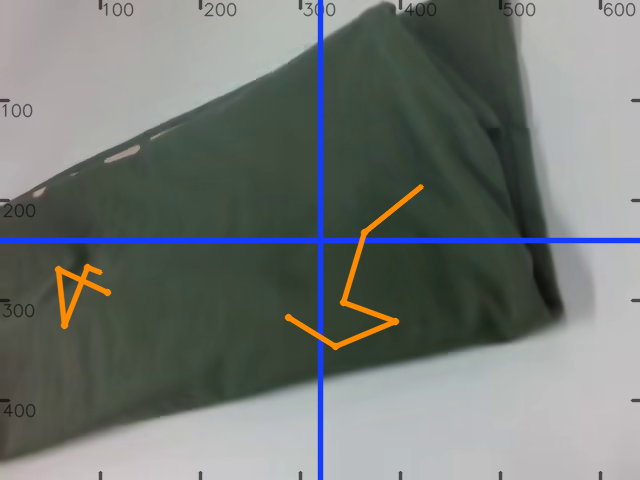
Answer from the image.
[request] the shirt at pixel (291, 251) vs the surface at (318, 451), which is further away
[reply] The shirt at pixel (291, 251)
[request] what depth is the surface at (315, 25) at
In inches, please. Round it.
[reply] Around 17 in
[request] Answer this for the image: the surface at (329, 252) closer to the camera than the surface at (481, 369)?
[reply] No
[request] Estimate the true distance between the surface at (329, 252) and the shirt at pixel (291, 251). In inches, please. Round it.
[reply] Around 1 in
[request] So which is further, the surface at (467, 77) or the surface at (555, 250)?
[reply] The surface at (467, 77)
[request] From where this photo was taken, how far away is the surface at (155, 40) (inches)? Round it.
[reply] Around 23 in
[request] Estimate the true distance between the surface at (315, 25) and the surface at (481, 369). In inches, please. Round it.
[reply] Around 12 in
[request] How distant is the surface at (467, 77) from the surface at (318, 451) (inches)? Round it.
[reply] Around 8 in
